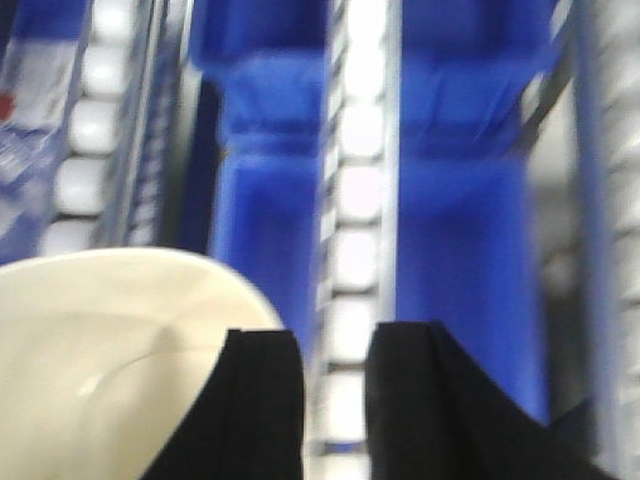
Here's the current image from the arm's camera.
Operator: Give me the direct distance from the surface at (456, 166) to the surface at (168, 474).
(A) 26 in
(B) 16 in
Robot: (A) 26 in
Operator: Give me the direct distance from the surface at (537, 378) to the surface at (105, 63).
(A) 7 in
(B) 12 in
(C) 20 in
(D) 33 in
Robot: (C) 20 in
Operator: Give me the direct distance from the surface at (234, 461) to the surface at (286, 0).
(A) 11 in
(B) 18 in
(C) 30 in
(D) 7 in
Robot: (C) 30 in
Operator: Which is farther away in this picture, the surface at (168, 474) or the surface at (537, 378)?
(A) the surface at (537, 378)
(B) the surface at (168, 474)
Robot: (A) the surface at (537, 378)
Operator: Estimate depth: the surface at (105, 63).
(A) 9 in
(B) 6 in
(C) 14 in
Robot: (C) 14 in
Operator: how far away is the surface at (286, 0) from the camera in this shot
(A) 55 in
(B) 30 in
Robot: (B) 30 in
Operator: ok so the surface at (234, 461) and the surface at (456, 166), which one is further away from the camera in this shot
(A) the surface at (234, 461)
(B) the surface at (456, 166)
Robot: (B) the surface at (456, 166)
